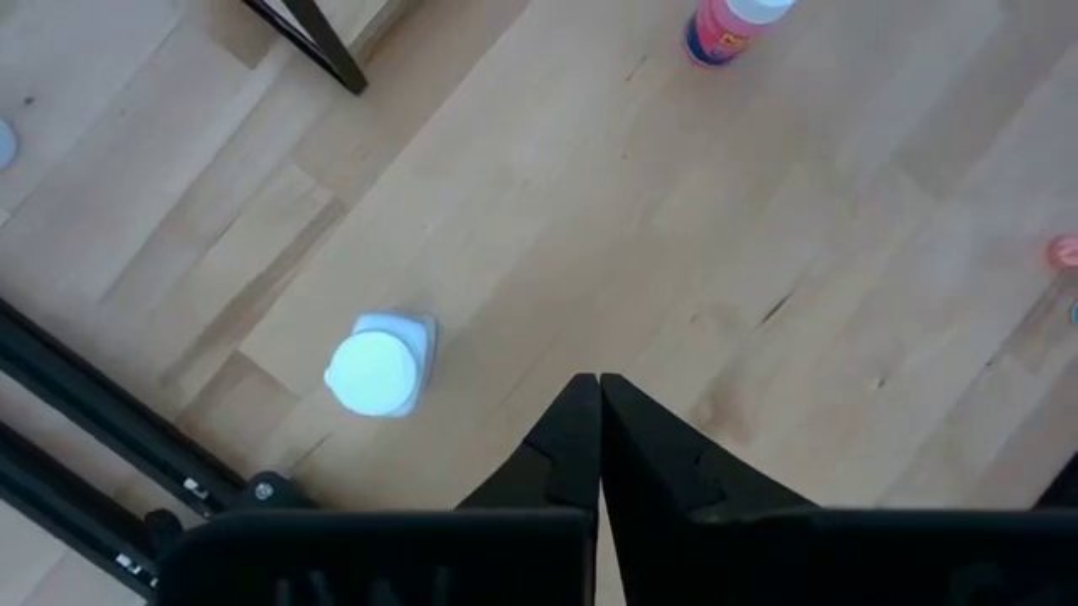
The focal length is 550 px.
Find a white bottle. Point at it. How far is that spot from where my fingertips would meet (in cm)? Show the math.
Where the fingertips would meet: pixel (594, 403), depth ≈ 11.0 cm
White bottle: pixel (379, 366), depth ≈ 24.7 cm
Ahead = object depth − fingertip depth = 24.7 − 11.0 = 13.7 cm
Right of the fingertips ≈ -8.4 cm
Down from the fingertips ≈ 0.7 cm
Straight-line distance = √(ahead² + right² + down²) = √(13.7² + (-8.4)² + 0.7²) = 16.1 cm
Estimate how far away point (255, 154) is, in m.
0.318
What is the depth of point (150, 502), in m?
0.320
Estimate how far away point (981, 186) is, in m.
0.358
